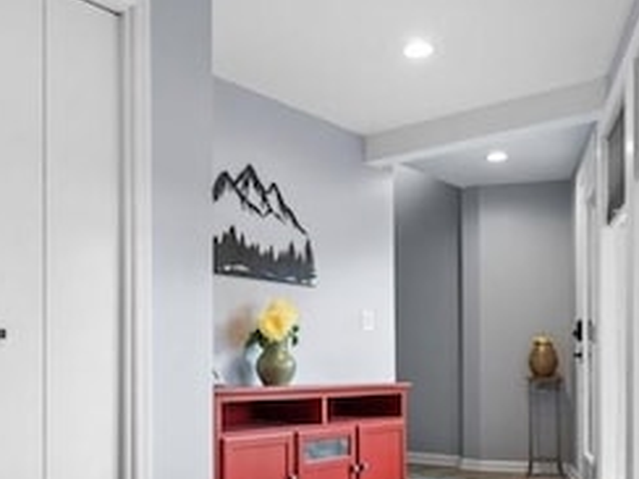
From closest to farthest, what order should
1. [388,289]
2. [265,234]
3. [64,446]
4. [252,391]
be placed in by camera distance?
[64,446] < [252,391] < [265,234] < [388,289]

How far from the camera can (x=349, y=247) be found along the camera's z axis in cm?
475

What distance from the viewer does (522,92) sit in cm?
428

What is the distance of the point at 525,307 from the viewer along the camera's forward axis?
5.98 metres

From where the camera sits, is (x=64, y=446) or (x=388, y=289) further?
(x=388, y=289)

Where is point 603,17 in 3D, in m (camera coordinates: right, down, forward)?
(1.20, -0.91, 3.39)

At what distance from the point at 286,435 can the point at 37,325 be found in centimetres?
141

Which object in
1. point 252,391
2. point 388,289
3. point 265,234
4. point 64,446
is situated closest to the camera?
point 64,446

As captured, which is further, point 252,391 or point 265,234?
point 265,234

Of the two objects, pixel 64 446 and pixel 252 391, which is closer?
pixel 64 446

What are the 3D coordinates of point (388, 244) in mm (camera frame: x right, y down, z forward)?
(459, 73, 5037)

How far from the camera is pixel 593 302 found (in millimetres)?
4563

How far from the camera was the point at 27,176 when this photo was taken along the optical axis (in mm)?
2236

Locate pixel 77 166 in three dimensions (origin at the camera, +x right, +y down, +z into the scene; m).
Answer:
(-0.79, -0.22, 2.38)

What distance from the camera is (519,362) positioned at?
5.92 m

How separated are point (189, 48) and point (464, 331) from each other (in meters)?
4.04

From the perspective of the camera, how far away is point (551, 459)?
5.66 m

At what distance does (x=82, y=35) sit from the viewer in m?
2.49

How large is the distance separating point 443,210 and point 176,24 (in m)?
4.08

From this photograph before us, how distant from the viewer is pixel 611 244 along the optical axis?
13.4ft

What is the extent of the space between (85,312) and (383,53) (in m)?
2.09

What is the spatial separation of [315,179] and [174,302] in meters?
2.12

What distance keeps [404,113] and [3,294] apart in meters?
2.99
